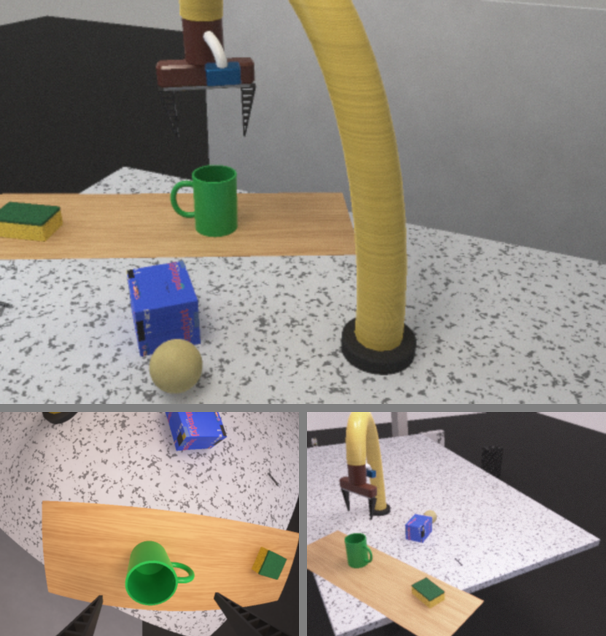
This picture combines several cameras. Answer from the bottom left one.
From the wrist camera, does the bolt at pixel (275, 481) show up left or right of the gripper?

Easy: right.

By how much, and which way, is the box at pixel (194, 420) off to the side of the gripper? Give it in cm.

Just about 6.5 centimeters right.

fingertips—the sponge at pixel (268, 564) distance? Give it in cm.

30.2 centimeters.

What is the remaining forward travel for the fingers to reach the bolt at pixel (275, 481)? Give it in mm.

It's 146 millimeters.

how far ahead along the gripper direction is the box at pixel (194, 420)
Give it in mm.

Still 92 millimeters.

